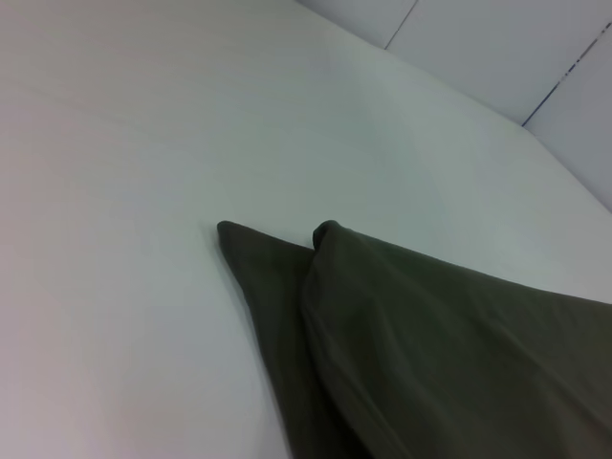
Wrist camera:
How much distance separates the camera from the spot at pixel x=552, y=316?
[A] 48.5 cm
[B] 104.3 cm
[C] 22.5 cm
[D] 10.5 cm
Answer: [A]
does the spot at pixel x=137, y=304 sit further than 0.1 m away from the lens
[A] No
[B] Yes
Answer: [B]
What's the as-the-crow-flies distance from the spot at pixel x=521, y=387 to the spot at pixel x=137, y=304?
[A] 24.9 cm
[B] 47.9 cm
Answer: [A]
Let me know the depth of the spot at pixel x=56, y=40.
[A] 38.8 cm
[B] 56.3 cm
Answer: [A]
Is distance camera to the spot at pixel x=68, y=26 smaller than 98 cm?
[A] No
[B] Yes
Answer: [B]
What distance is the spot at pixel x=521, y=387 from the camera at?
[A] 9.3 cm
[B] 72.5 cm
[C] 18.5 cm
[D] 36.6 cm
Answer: [D]
